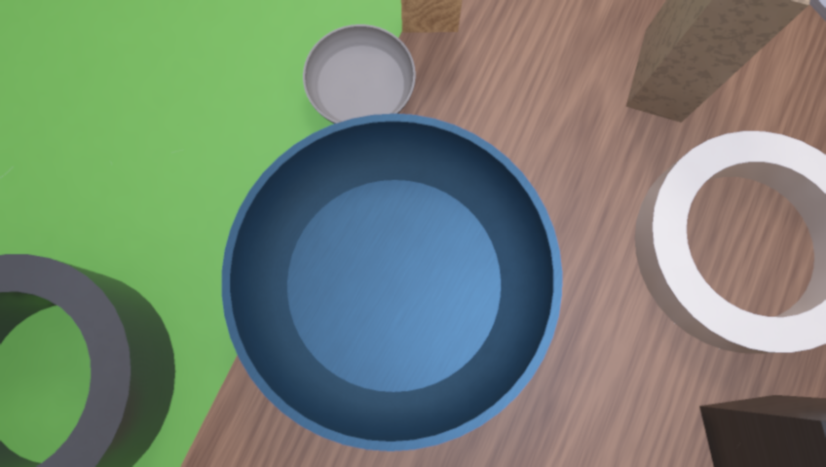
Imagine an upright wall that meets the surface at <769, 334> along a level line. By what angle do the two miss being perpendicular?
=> 0°
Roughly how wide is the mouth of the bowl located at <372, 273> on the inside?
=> 14.3 cm
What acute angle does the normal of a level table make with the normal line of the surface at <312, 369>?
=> 36°
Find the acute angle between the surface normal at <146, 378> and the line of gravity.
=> 90°
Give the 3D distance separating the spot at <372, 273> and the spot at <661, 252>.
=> 13.8 cm
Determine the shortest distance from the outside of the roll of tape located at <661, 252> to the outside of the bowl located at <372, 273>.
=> 5.0 cm
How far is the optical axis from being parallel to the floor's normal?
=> 13°
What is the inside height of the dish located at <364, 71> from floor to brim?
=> 1.1 cm
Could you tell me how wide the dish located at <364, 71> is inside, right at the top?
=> 5.7 cm
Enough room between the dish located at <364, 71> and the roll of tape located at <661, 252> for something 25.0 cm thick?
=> no
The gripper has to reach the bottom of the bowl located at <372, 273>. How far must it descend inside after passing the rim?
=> 3.1 cm
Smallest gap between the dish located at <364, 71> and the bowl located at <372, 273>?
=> 1.2 cm
